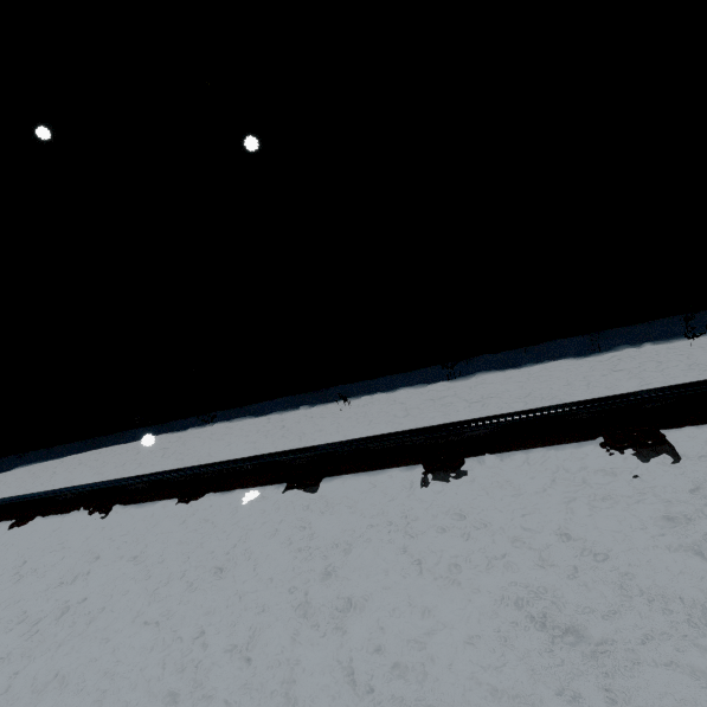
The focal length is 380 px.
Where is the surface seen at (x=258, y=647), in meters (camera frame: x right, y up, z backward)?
(-0.39, -1.21, -1.57)

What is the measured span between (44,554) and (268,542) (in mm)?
1889

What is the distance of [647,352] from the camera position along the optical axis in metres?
2.75

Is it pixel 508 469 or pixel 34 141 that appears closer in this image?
pixel 508 469

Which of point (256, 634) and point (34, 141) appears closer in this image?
point (256, 634)

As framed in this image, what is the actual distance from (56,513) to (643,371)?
4675mm

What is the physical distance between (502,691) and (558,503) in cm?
82

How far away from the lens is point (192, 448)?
146 inches

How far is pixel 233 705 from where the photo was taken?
4.51 ft

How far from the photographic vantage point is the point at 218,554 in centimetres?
216

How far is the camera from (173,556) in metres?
2.25

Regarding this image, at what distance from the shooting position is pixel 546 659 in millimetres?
1189

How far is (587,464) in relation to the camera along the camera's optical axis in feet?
6.09

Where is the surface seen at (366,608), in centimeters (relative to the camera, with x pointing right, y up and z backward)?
(6, -106, -157)

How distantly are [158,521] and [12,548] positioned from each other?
4.38 ft

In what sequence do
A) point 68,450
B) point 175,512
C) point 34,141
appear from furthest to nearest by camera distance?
1. point 68,450
2. point 34,141
3. point 175,512

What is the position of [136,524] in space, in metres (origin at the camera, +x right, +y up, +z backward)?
(-1.54, -1.23, -2.73)

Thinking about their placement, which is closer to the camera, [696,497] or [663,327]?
[696,497]

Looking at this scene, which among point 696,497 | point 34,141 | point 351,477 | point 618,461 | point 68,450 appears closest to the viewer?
point 696,497

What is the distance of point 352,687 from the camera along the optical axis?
1.29m

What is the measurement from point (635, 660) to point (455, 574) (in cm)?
61

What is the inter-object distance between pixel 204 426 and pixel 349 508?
2.92 m

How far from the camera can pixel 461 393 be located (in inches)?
119
